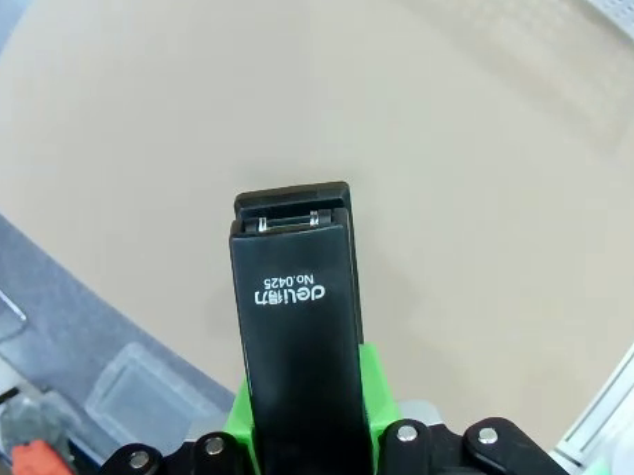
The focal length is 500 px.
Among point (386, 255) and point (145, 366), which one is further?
point (145, 366)

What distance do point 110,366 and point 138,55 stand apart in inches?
47.25

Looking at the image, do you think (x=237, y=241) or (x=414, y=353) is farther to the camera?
(x=414, y=353)

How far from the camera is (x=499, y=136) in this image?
35.0 cm

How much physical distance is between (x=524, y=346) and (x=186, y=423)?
1.195 m

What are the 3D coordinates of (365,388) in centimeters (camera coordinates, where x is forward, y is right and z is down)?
(12.8, 1.3, 4.0)

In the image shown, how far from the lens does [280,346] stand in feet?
0.381

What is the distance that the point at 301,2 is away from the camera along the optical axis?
34.8cm

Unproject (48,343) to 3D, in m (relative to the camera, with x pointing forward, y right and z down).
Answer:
(1.355, -0.817, 0.328)

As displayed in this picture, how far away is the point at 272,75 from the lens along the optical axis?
357 millimetres

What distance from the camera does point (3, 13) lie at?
1274 millimetres

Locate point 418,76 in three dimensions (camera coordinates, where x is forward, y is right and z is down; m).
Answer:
(0.349, 0.075, -0.118)

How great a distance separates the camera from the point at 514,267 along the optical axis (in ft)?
1.180

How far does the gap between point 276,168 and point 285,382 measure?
0.862 ft

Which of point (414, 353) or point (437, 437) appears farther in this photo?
point (414, 353)

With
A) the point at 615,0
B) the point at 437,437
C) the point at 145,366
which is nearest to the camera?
the point at 437,437

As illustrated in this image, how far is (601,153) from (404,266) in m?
0.182

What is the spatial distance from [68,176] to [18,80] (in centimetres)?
10.5

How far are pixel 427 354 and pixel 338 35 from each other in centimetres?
25.0

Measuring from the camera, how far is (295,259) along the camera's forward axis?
11.4 centimetres

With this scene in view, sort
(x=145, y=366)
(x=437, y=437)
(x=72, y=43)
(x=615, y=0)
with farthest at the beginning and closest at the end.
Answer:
(x=145, y=366) > (x=72, y=43) > (x=615, y=0) > (x=437, y=437)

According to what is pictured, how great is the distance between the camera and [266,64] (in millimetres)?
356

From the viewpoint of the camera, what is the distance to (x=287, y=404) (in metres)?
0.117
